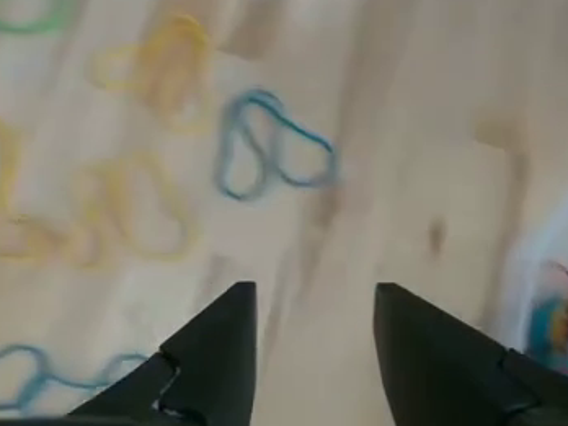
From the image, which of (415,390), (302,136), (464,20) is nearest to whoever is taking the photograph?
(415,390)

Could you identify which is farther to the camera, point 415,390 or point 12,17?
point 12,17

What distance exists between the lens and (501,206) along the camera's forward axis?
325 millimetres

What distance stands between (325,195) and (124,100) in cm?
14.1

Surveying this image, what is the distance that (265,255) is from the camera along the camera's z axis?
314 millimetres

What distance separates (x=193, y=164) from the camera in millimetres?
328

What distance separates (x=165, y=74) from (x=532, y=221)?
246 mm

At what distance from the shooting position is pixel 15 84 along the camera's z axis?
0.340 m

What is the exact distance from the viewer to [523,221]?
12.69 inches

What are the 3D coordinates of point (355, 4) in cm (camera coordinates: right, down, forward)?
(4.8, -14.0, 35.9)

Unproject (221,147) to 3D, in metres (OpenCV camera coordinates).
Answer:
(-0.039, -0.041, 0.331)

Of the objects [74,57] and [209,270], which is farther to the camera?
[74,57]

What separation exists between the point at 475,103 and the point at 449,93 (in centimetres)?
1.8

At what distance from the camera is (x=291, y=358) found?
299 mm

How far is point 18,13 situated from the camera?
35.3 centimetres

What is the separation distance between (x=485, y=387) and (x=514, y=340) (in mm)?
262

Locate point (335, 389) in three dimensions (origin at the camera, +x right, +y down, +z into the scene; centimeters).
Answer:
(2.9, 9.8, 29.5)

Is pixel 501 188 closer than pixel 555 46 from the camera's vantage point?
Yes

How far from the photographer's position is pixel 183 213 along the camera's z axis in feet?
1.049

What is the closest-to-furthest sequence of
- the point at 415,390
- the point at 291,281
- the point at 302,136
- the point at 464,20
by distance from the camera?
the point at 415,390, the point at 291,281, the point at 302,136, the point at 464,20

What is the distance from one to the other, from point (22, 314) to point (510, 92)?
32.9 centimetres

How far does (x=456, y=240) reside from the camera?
0.319 meters

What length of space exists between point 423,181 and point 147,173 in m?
0.169
